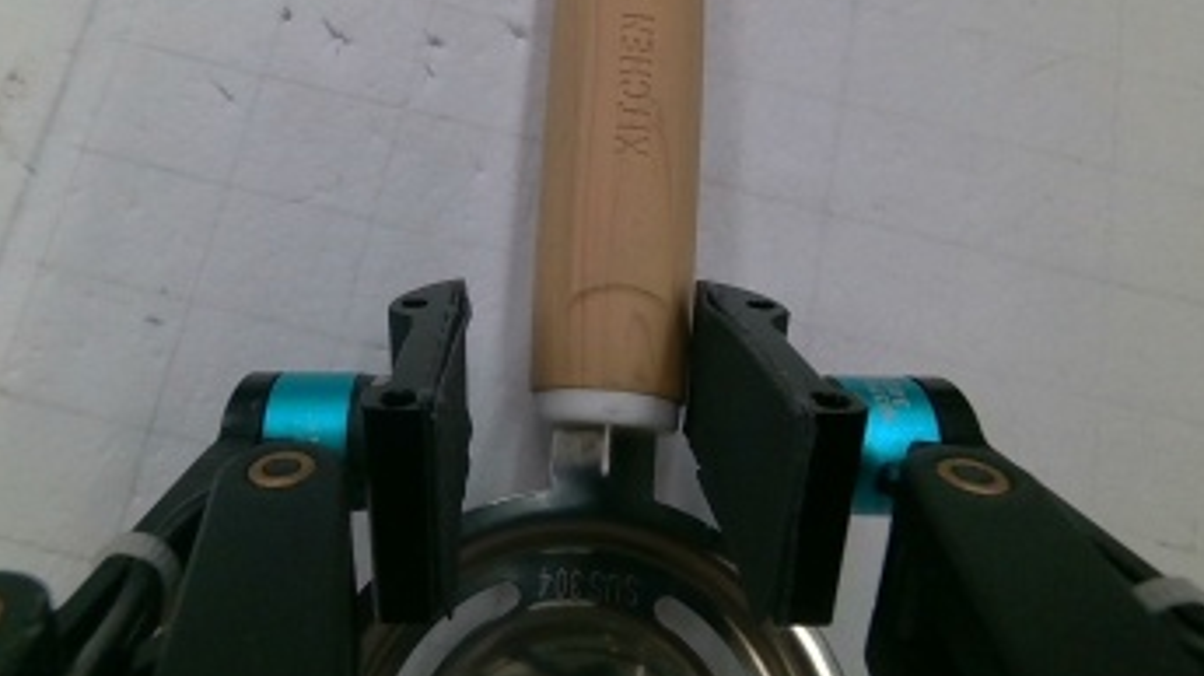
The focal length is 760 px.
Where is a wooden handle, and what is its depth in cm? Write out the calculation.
Location: (617, 204)
Edge pixels: (547, 140), (697, 149)
Apparent span = sqrt((697 - 547)**2 + (149 - 140)**2) = 150 px
Physical span ~ 1.9 cm
Distance from the camera = focal length * physical span / apparent span = 760 * 1.9 / 150 = 9.6 cm
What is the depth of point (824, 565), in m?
0.071
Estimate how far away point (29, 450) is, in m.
0.111
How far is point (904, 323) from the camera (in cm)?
12.3
